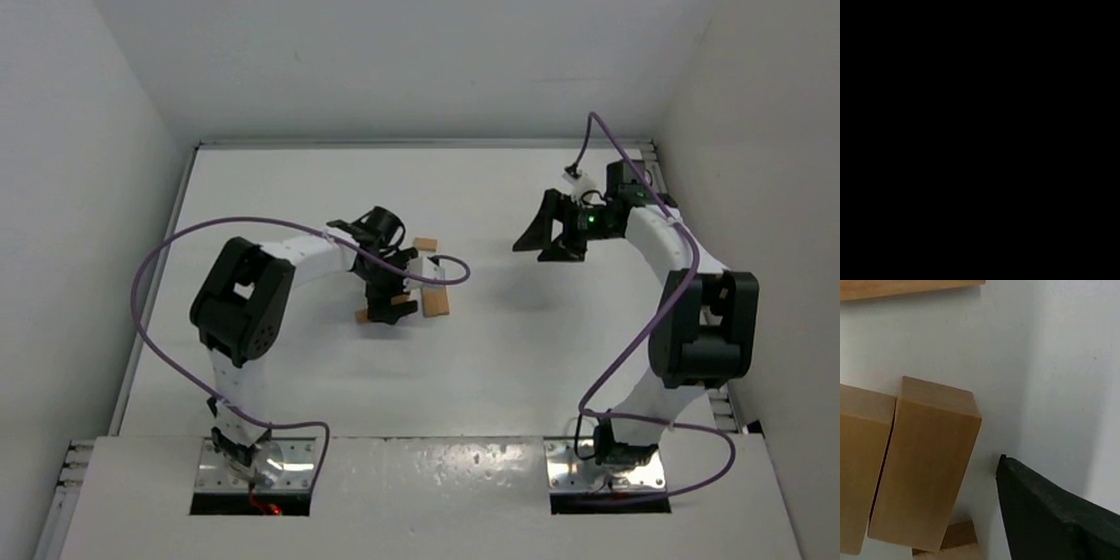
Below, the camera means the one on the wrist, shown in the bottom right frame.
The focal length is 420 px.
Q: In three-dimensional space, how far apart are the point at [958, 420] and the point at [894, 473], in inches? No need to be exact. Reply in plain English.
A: The distance separating the point at [958, 420] and the point at [894, 473] is roughly 1 inch.
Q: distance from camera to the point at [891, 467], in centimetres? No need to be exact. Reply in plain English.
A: The point at [891, 467] appears at a camera distance of 12 centimetres.
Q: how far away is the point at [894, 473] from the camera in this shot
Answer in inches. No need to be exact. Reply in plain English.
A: The point at [894, 473] appears at a camera distance of 5 inches.
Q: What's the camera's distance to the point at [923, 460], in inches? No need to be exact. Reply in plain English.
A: The camera sees the point at [923, 460] at a depth of 5 inches.
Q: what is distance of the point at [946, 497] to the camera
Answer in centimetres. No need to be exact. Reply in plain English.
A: The z-distance from the camera to the point at [946, 497] is 13 centimetres.
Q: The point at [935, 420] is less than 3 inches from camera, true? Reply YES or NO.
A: NO
